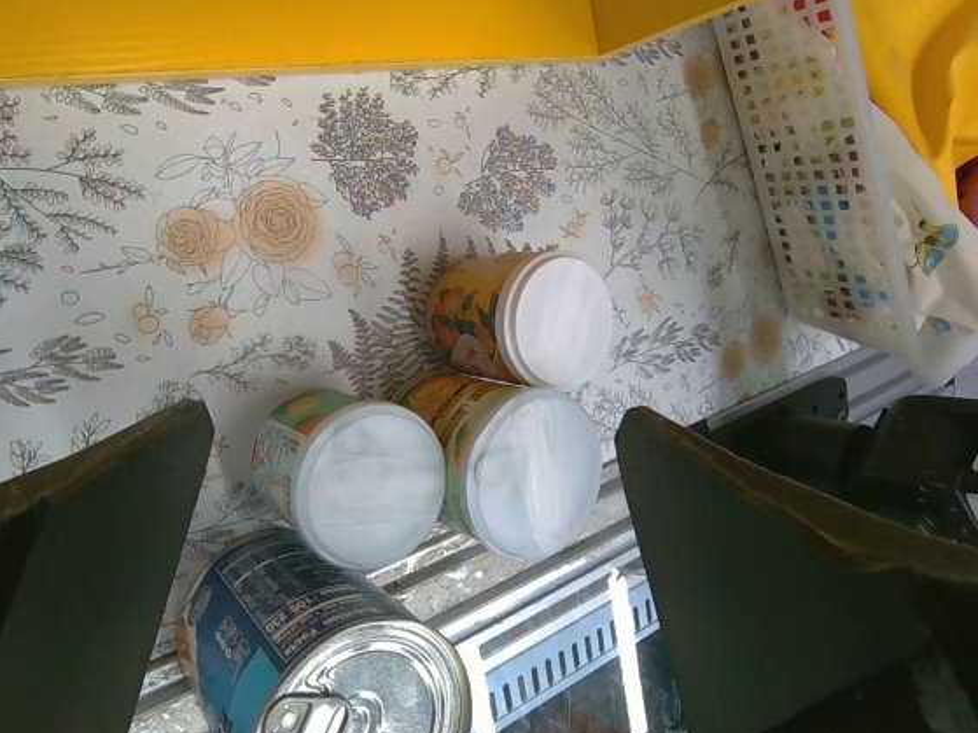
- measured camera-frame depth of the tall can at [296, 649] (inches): 8.8
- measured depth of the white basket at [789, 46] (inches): 16.3
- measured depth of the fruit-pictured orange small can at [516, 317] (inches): 11.8
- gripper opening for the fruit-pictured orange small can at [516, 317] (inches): 2.4
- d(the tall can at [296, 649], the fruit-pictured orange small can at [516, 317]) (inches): 6.3
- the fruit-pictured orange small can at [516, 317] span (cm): 9.0
